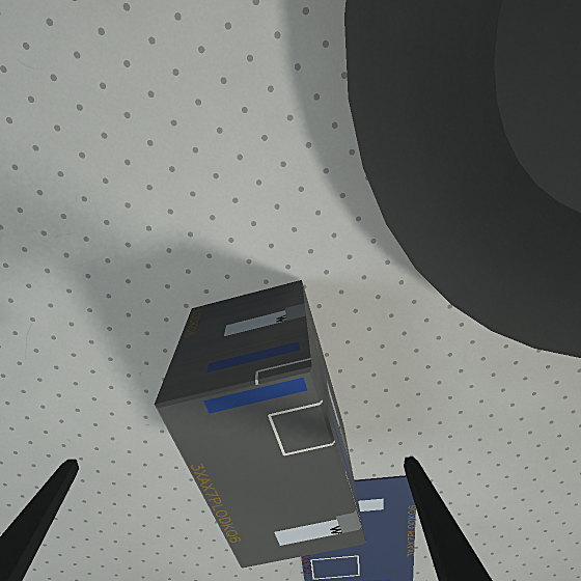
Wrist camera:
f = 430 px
farther from lens, the box at (263, 426) or the card at (382, 537) - The card
camera depth of pixel (129, 315) - 0.145m
farther from lens, pixel (85, 485) or pixel (19, 365) - Pixel (85, 485)
extra camera distance pixel (375, 505) compared to pixel (475, 293) - 0.064m
pixel (80, 6) z distance from camera - 0.107m
lens-to-pixel (164, 60) distance - 0.112m
measured distance pixel (475, 293) to the card at (382, 537) - 0.136m
